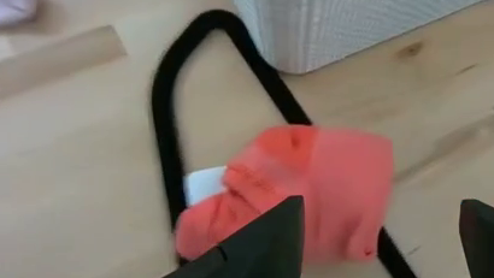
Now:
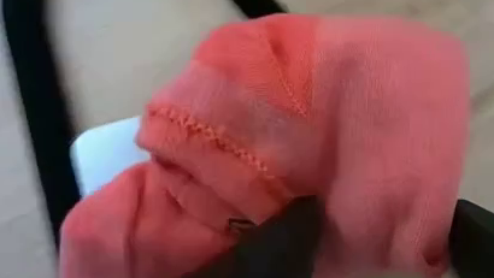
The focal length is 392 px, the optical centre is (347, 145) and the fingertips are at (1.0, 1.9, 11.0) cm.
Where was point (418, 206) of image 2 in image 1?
[360, 228]
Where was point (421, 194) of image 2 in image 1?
[362, 221]
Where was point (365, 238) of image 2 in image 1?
[332, 241]
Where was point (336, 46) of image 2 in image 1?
[325, 145]
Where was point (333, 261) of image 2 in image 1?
[317, 255]
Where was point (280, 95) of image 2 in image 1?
[292, 164]
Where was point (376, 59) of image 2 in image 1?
[344, 153]
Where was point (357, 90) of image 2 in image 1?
[331, 167]
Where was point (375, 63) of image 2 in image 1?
[343, 154]
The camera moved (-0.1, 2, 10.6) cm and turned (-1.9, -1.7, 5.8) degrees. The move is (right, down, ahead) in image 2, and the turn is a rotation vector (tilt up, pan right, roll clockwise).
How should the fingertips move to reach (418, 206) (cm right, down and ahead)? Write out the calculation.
In image 1: (360, 228)
Lens distortion: small
With the camera's turn undone = (360, 228) rotated by (1.9, 1.7, -5.8) degrees = (379, 212)
Shift in x = 379 - 418 = -39 px
Pixels from centre = 379 - 347 = 32 px
Depth = (focal length × move right - pixels from centre × move ahead) / shift = (392 × (-0.1) - 32 × 10.6) / (-39) = (-39.2 - 339.2) / (-39) = -378.4 / (-39) = 9.7 cm
Right of the camera = (x - centre x) × depth / focal length = (418 - 347) × 9.7 / 392 = 1.8 cm
Down from the camera = (y - centre y) × depth / focal length = (206 - 145) × 9.7 / 392 = 1.5 cm
From the fingertips = (right, down, depth) - fingertips = (1.8, 1.5, 9.7) - (1.0, 1.9, 11.0) = (0.8, -0.4, -1.3) cm
If I closed now, would that point be between the fingertips? yes
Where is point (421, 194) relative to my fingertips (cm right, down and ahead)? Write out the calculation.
In image 1: (362, 221)
Lens distortion: small
With the camera's turn undone = (362, 221) rotated by (1.9, 1.7, -5.8) degrees = (380, 205)
Shift in x = 380 - 421 = -41 px
Pixels from centre = 380 - 347 = 33 px
Depth = (focal length × move right - pixels from centre × move ahead) / shift = (392 × (-0.1) - 33 × 10.6) / (-41) = (-39.2 - 349.8) / (-41) = -389 / (-41) = 9.5 cm
Right of the camera = (x - centre x) × depth / focal length = (421 - 347) × 9.5 / 392 = 1.8 cm
Down from the camera = (y - centre y) × depth / focal length = (194 - 145) × 9.5 / 392 = 1.2 cm
From the fingertips = (right, down, depth) - fingertips = (1.8, 1.2, 9.5) - (1.0, 1.9, 11.0) = (0.8, -0.7, -1.5) cm
If I closed now, would that point be between the fingertips? maybe
